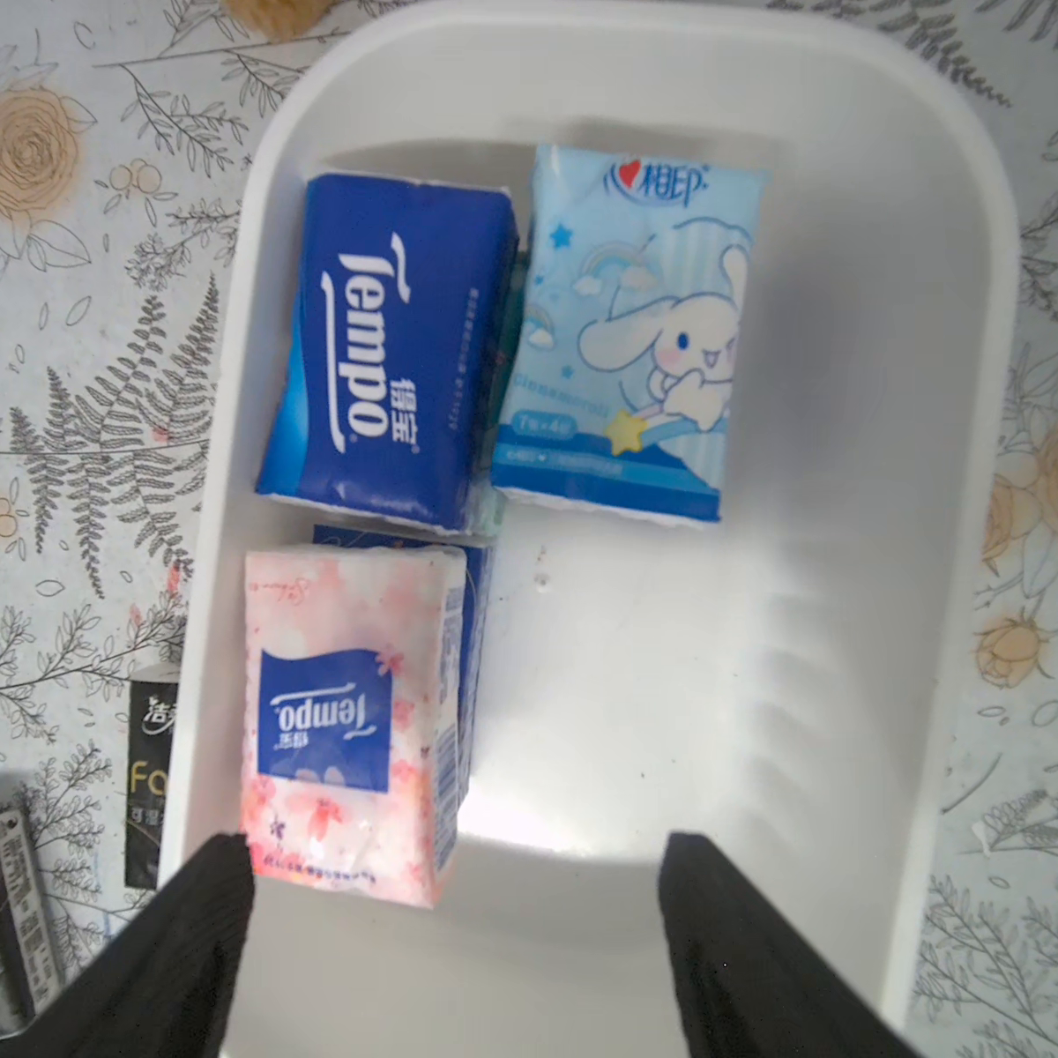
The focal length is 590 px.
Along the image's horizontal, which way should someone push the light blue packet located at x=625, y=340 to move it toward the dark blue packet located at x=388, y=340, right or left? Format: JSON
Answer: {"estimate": "left"}
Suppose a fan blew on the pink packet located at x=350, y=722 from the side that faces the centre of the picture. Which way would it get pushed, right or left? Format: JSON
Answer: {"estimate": "left"}
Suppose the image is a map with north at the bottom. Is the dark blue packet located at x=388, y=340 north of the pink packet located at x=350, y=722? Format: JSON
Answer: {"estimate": "no"}
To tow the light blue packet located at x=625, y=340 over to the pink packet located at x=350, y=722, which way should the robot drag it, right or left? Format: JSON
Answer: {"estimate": "left"}
